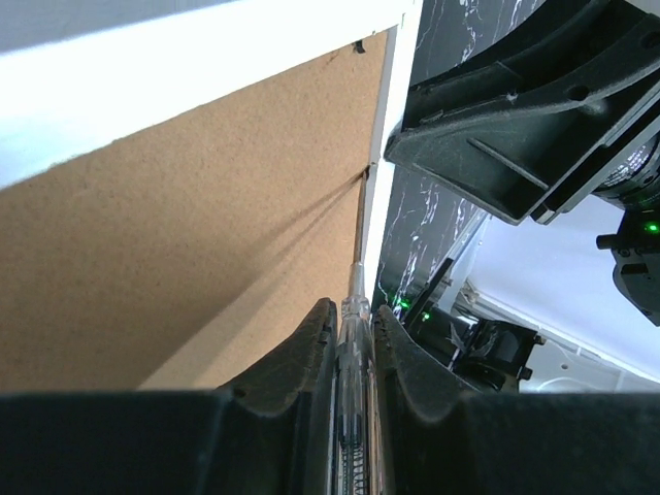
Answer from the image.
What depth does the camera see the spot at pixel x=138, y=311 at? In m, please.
0.112
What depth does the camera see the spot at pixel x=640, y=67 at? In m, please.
0.161
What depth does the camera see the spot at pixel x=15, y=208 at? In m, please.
0.075
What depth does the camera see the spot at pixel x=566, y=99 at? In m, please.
0.170
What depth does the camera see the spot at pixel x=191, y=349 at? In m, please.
0.140
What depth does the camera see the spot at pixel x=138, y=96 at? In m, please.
0.079
